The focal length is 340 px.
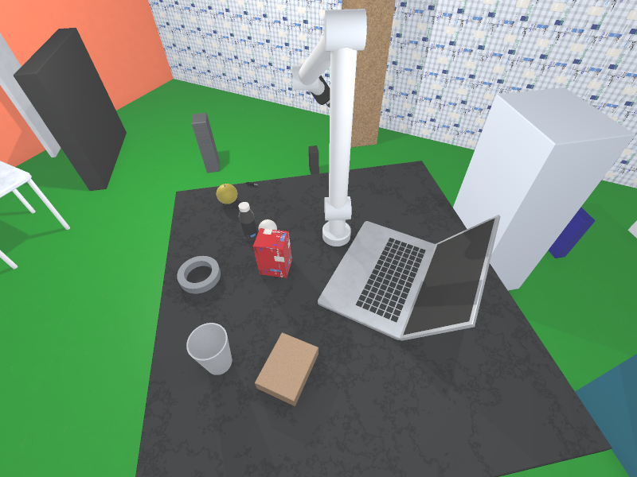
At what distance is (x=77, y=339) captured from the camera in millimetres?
1832

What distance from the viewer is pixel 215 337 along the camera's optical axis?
2.544 feet

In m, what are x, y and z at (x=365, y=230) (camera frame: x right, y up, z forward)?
(0.147, 0.026, 1.061)

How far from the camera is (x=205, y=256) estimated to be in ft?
3.225

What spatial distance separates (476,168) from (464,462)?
139.1 cm

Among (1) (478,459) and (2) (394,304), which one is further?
(2) (394,304)

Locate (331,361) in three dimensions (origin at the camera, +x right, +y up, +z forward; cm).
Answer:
(3.1, -28.8, 79.7)

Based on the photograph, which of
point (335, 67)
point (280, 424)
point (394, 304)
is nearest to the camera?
point (335, 67)

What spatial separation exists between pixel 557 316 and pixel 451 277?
150.4 cm

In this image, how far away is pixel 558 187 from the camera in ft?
4.569

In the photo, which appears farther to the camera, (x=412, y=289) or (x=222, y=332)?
(x=412, y=289)

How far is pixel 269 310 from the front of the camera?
0.890 metres

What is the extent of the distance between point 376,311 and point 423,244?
0.278 m

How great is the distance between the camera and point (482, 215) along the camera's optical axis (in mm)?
1700

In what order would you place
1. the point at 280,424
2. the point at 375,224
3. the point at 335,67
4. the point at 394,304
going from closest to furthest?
the point at 335,67
the point at 280,424
the point at 394,304
the point at 375,224

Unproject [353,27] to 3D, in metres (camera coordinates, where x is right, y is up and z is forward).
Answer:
(0.061, 0.373, 0.601)

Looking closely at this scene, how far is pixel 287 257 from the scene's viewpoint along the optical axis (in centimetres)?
93.7

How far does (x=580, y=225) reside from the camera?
1.941m

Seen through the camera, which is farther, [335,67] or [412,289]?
[412,289]

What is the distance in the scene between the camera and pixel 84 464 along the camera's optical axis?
4.760 feet

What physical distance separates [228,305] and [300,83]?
63.6 cm

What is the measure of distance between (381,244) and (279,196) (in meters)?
0.403

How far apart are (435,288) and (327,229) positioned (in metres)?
0.356
